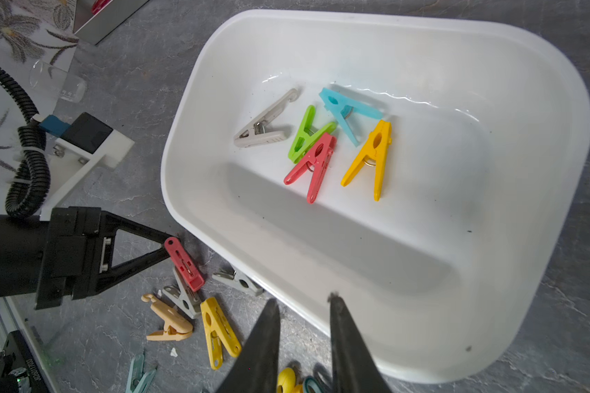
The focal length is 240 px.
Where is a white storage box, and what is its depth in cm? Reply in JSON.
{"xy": [214, 50], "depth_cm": 19.7}
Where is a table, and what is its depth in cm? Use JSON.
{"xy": [555, 0], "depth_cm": 15.3}
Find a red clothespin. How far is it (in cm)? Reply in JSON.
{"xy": [184, 265], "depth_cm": 24.1}
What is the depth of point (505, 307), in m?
0.09
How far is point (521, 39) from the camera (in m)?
0.10
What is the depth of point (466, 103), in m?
0.15
